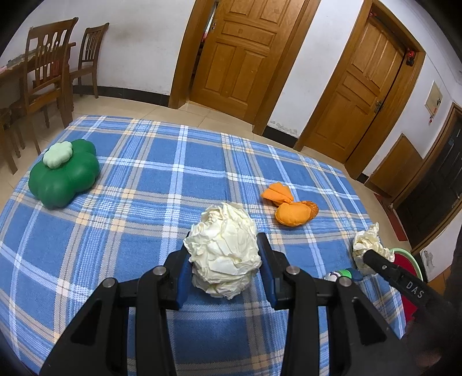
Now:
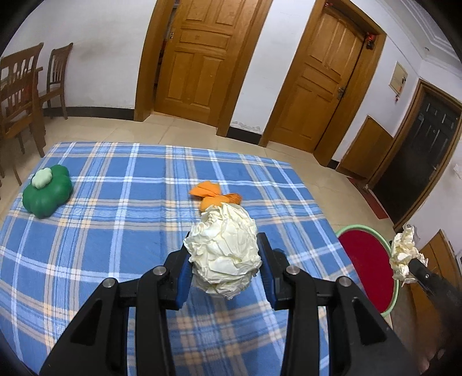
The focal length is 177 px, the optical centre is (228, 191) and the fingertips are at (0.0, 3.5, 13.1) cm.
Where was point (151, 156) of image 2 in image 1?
[205, 143]
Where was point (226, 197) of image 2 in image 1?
[305, 205]
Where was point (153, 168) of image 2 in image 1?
[209, 158]
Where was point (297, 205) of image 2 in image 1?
[356, 219]
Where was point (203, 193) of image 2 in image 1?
[277, 197]
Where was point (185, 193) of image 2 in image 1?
[253, 195]
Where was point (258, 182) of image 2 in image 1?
[322, 190]
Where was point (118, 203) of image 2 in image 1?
[167, 199]
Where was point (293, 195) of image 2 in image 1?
[352, 208]
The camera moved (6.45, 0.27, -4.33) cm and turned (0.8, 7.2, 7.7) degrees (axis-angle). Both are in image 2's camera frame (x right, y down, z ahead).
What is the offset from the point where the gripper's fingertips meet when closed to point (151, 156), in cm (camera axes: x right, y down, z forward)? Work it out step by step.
Same point in image 1: (205, 143)
Lens distortion: too large to triangulate
Estimated depth ≈ 29.1 cm
Right of the camera ≈ -13.7 cm
Down from the camera ≈ -6.2 cm
Offset = (right, down, depth) - fingertips = (-13.7, -6.2, 29.1) - (0.0, 3.5, 13.1) = (-13.7, -9.7, 16.0) cm
If I closed now, would that point be between the fingertips? no
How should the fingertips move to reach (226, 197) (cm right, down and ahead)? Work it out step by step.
Same point in image 1: (305, 205)
Lens distortion: too large to triangulate
Estimated depth ≈ 22.9 cm
Right of the camera = (x - centre x) × depth / focal length = (226 - 228) × 22.9 / 177 = -0.3 cm
Down from the camera = (y - centre y) × depth / focal length = (197 - 191) × 22.9 / 177 = 0.8 cm
Offset = (right, down, depth) - fingertips = (-0.3, 0.8, 22.9) - (0.0, 3.5, 13.1) = (-0.3, -2.7, 9.8) cm
If I closed now, would that point be between the fingertips? no
